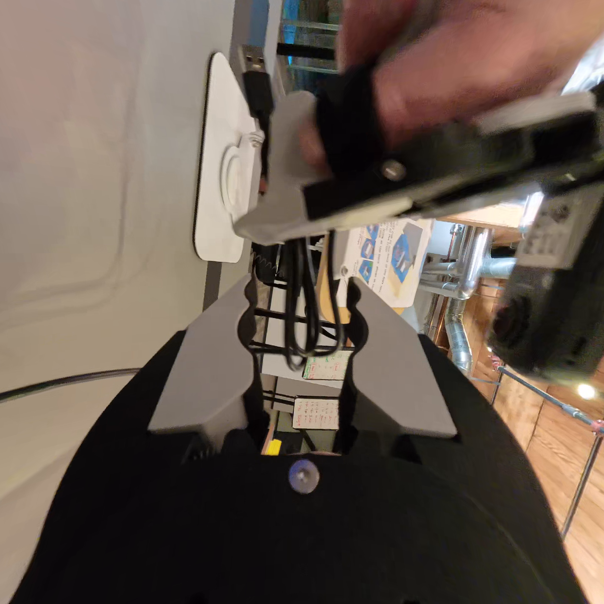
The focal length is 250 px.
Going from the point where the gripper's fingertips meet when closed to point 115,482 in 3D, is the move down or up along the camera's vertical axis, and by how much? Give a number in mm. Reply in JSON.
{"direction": "down", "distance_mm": 52}

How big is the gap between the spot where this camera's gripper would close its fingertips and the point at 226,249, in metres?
0.265

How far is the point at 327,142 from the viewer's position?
9.7 centimetres

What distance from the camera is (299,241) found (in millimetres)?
134

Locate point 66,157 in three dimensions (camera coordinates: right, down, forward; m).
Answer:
(-0.134, -0.082, 0.144)

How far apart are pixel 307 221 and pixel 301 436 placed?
3279 mm

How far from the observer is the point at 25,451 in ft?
0.486

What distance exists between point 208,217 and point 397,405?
309 mm

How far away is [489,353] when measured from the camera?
3.609 meters

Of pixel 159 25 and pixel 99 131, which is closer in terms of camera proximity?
pixel 99 131

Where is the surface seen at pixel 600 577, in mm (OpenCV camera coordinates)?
(2298, 2124, 1952)

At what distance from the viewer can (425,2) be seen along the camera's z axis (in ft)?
0.277

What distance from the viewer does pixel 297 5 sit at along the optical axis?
3.011 metres

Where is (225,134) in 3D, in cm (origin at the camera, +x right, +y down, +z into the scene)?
(-9.6, -21.0, 31.8)

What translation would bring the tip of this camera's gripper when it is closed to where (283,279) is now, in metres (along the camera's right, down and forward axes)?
(-0.157, -0.183, 2.046)

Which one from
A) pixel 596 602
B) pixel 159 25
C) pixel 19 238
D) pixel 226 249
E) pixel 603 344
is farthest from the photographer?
pixel 596 602

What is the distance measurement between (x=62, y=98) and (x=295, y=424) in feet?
5.660

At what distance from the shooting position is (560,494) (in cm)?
234.8

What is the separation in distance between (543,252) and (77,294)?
0.835 ft

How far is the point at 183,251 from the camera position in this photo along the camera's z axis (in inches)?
10.86

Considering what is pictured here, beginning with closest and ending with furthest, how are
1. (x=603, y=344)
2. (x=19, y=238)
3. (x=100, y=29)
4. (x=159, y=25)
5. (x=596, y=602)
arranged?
1. (x=603, y=344)
2. (x=19, y=238)
3. (x=100, y=29)
4. (x=159, y=25)
5. (x=596, y=602)

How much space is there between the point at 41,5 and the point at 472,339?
4.663m

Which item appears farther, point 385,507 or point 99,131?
point 99,131

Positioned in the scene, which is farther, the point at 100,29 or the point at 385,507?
the point at 100,29

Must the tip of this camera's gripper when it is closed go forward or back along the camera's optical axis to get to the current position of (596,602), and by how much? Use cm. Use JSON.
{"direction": "forward", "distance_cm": 172.8}

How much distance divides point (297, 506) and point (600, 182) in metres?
0.137

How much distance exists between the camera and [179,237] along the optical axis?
0.866ft
